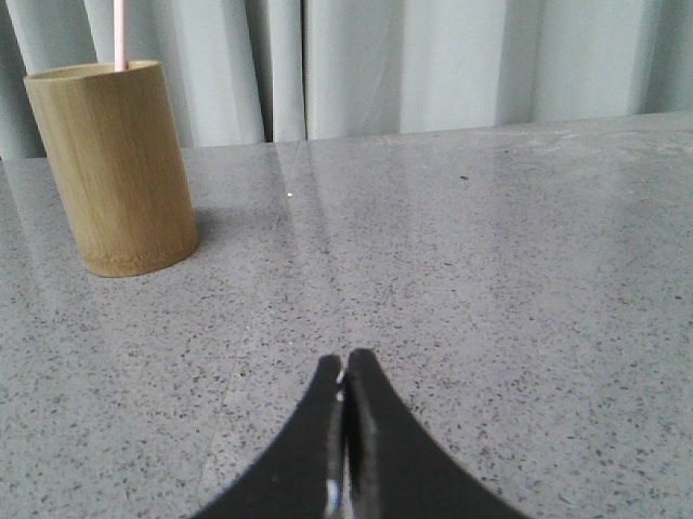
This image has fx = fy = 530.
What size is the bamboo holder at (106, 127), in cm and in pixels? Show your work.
True size ≈ 14.9 cm
Edges: (90, 64), (138, 274)
Size in the image = √((138 - 90)² + (274 - 64)²) = 215 px
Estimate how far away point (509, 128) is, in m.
0.645
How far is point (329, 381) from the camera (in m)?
0.098
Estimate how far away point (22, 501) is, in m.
0.198
